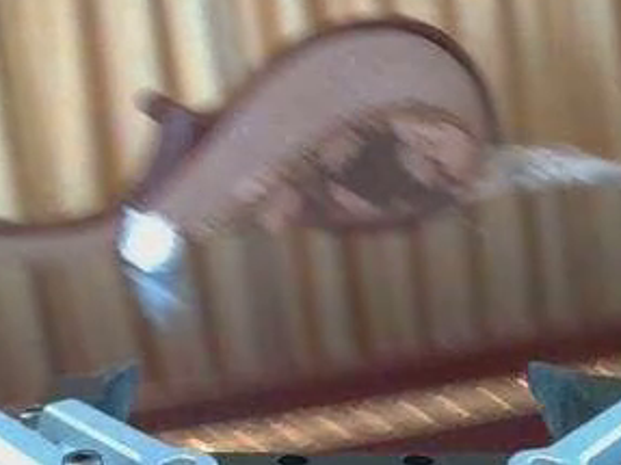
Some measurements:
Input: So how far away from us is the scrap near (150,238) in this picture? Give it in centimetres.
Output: The depth is 73.5 cm.
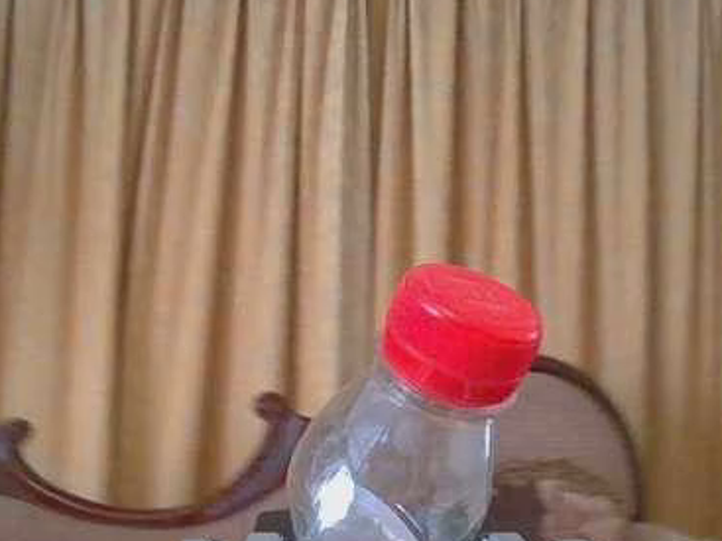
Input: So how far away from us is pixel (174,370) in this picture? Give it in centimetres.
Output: The depth is 218.1 cm.
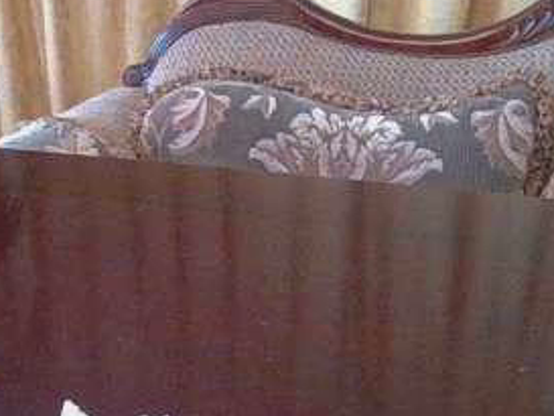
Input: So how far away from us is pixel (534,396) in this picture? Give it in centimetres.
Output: The depth is 28.2 cm.
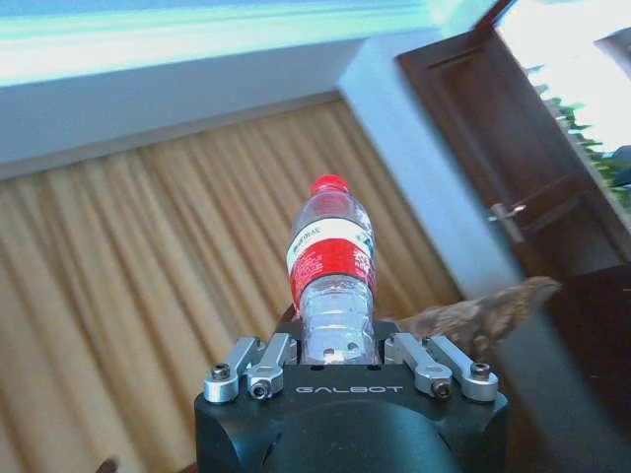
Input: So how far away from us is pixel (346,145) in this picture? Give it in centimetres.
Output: The depth is 232.3 cm.
